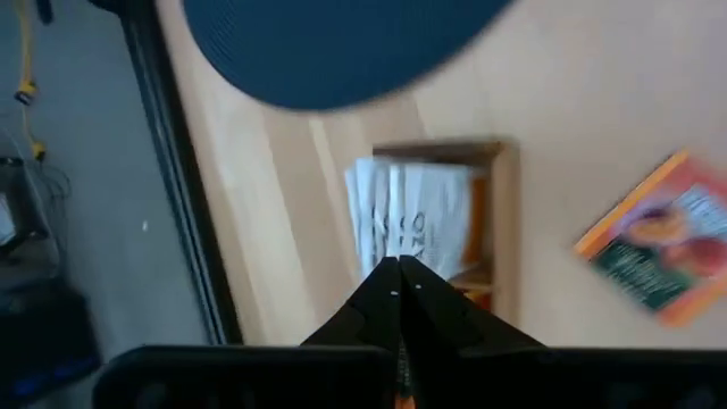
Report the depth value at the surface at (x=128, y=301). Report lengths in meters. Just the number.
2.23

How far away from the viewer does the surface at (x=25, y=175) sit? Report lengths in meters. Just the number.
2.70

Quick one: depth of the surface at (x=16, y=283)? Report lengths in meters. Just the number.
2.63

Calculate the distance from the surface at (x=294, y=257) to the surface at (x=128, y=301). Report lengths in meters. Just the number.
2.41

between the surface at (x=623, y=240) and the surface at (x=22, y=310) which is further from camera
surface at (x=22, y=310)

